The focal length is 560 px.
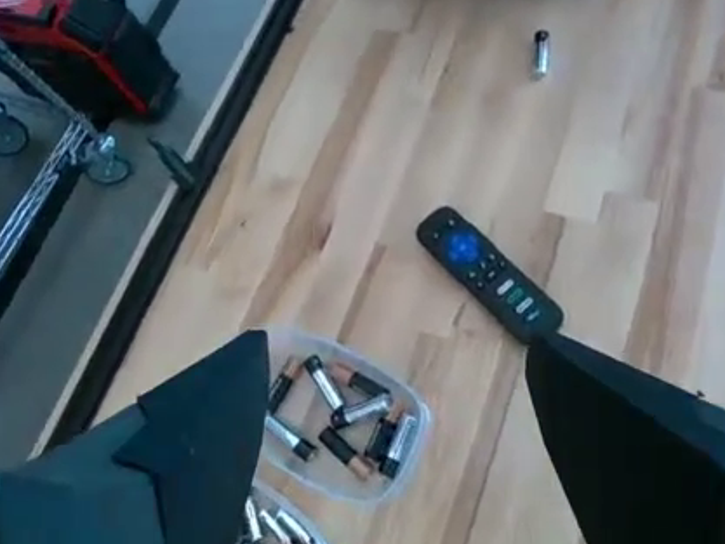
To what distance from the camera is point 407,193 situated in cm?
51.7

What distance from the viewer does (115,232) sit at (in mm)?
1441

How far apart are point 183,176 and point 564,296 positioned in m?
0.364

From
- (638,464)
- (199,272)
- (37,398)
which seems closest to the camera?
(638,464)

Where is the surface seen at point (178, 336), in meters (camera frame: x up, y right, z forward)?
(-0.059, -0.169, 0.512)

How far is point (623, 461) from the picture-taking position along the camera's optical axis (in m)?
0.078

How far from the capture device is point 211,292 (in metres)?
0.521

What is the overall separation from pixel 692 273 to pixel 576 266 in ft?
0.282

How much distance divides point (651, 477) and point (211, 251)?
0.502 meters

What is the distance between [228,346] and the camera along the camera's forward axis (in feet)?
0.317

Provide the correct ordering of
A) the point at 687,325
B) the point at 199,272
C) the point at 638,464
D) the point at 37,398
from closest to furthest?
the point at 638,464
the point at 687,325
the point at 199,272
the point at 37,398

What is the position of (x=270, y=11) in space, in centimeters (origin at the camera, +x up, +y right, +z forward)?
(28.8, -10.2, 61.2)

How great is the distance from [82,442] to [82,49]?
55.67 inches

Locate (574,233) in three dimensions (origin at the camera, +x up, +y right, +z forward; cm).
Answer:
(3.2, 17.7, 47.2)

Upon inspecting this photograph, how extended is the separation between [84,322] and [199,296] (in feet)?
3.283

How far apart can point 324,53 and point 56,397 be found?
1122 mm

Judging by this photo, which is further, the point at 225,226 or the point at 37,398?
the point at 37,398

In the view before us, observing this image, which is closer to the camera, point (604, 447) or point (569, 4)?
point (604, 447)

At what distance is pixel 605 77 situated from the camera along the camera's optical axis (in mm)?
519

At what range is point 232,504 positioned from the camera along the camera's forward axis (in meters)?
0.085

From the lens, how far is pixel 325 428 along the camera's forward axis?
444 millimetres

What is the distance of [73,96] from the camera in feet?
4.877
